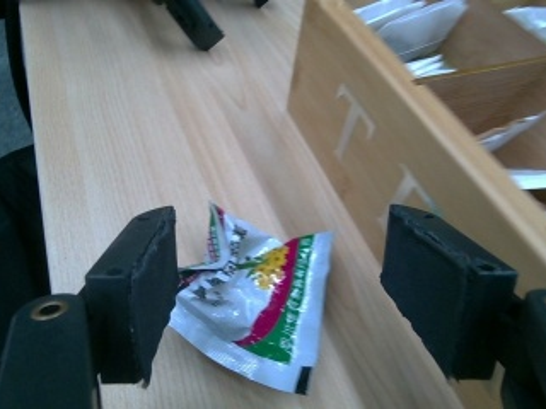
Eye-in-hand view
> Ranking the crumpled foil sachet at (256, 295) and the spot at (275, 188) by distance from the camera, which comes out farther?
The spot at (275, 188)
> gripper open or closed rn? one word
Open
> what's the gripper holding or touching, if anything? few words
Nothing held
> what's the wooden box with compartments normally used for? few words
Storing and sorting small items
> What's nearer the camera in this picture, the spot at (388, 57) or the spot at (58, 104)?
The spot at (388, 57)
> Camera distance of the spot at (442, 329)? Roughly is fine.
8 cm
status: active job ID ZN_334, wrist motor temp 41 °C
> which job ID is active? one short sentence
The active job ID is ZN_334.
